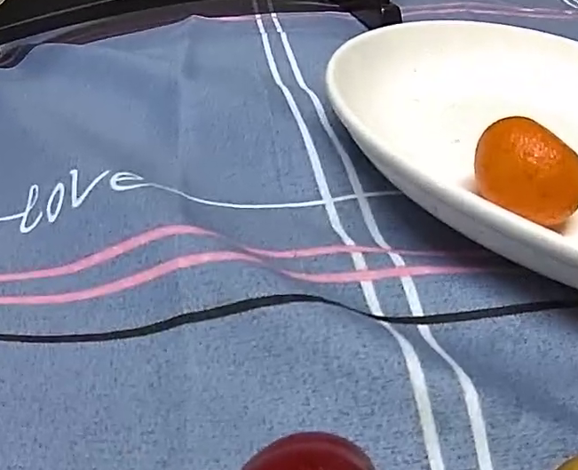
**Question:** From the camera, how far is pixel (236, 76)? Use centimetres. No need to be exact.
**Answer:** 32 cm

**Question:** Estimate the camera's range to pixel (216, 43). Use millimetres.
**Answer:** 379 mm

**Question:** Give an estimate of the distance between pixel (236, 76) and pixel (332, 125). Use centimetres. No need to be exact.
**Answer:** 9 cm

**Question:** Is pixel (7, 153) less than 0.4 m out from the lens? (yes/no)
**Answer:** yes

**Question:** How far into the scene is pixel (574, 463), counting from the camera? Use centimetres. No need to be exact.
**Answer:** 11 cm

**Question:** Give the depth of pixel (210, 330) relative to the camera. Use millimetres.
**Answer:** 164 mm

